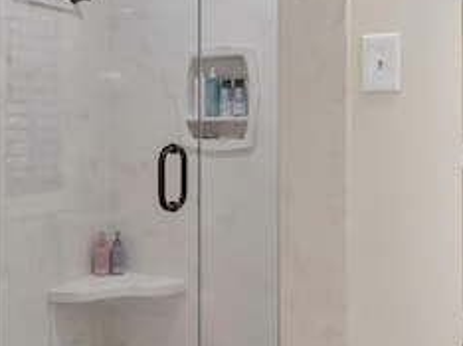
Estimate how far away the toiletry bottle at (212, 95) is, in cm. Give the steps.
Opposite edges: (212, 66), (212, 117)
Physical size ≈ 14.7 cm
Size in the image = 117 − 66 = 51 px
Focal length ≈ 700 px
Distance = focal length × physical size / size in the image = 700 × 14.7 / 51 = 201.8 cm
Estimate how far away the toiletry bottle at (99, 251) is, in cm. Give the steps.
Opposite edges: (101, 231), (101, 276)
Physical size ≈ 15.0 cm
Size in the image = 276 − 231 = 45 px
Distance = focal length × physical size / size in the image = 700 × 15.0 / 45 = 233.3 cm
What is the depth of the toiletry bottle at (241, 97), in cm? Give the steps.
Opposite edges: (241, 77), (240, 117)
Physical size ≈ 11.2 cm
Size in the image = √((241 − 240)² + (117 − 77)²) = 40 px
Distance = focal length × physical size / size in the image = 700 × 11.2 / 40 = 196.0 cm
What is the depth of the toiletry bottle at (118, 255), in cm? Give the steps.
Opposite edges: (118, 230), (118, 275)
Physical size ≈ 14.6 cm
Size in the image = 275 − 230 = 45 px
Distance = focal length × physical size / size in the image = 700 × 14.6 / 45 = 227.1 cm
